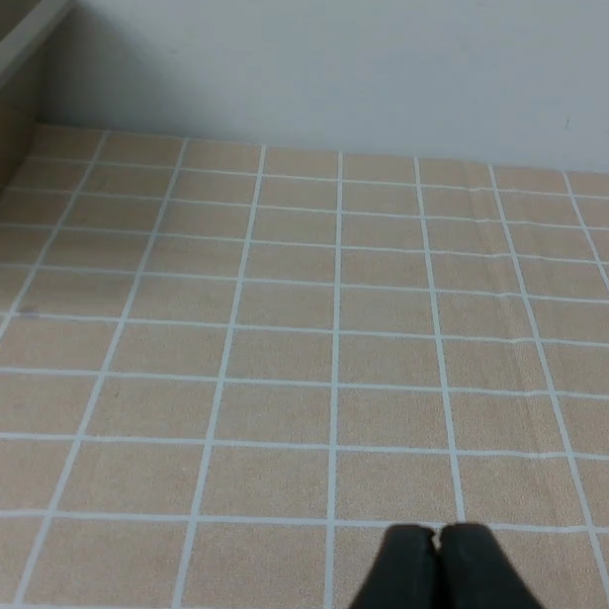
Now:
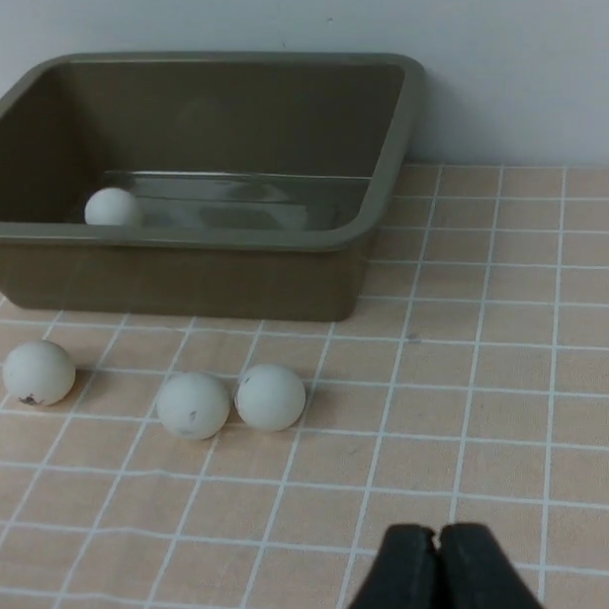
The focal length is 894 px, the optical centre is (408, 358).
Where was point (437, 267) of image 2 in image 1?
[81, 234]
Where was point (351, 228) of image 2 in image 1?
out of view
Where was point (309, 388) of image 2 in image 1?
out of view
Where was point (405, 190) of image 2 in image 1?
[54, 153]
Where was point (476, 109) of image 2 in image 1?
[151, 60]
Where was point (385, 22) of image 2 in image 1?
out of view
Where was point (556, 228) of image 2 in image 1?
[246, 202]
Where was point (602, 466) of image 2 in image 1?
[281, 467]
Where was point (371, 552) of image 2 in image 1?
out of view
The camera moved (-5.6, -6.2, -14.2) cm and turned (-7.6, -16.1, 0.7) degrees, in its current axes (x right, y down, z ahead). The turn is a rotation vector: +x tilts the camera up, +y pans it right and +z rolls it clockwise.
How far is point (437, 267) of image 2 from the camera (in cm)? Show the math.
In image 1: (81, 234)
Lens distortion: small
Without the rotation = (81, 234) rotated by (7.6, 16.1, -0.7) degrees = (339, 123)
Shift in y = 123 - 267 = -144 px
Pixels from centre = 123 - 358 = -235 px
Depth = (focal length * move down - pixels from centre * move ahead) / shift = (894 * (-6.2) - (-235) * (-14.2)) / (-144) = (-5542.8 - 3337) / (-144) = -8879.8 / (-144) = 61.7 cm
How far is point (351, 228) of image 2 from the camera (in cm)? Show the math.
In image 1: out of view, so can't triangulate
Depth ≈ 50.8 cm
